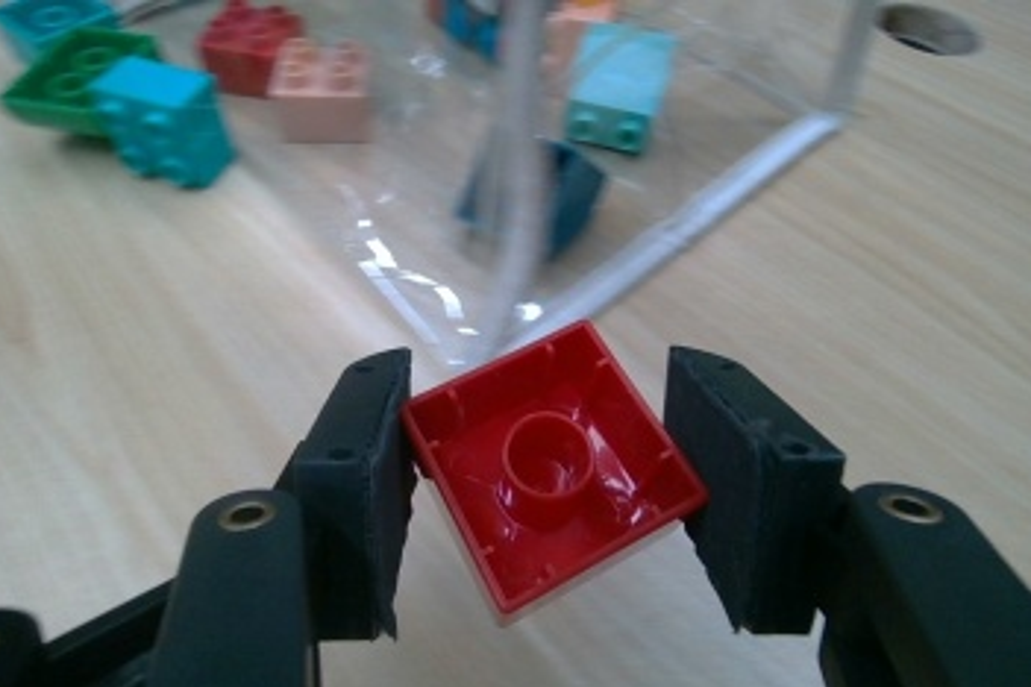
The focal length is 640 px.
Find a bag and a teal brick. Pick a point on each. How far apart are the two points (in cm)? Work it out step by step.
Bag: pixel (630, 177), depth ≈ 23.2 cm
Teal brick: pixel (165, 118), depth ≈ 19.5 cm
Offset across the image ≈ 15.1 cm
Depth offset = 23.2 − 19.5 = 3.7 cm
Total distance = √(offset across the image² + depth offset²) = √(15.1² + 3.7²) = 15.5 cm
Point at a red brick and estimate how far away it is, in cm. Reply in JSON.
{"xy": [550, 462], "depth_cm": 9.5}
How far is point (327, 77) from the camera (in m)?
0.222
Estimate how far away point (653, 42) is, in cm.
22.6
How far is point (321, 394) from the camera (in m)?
0.173
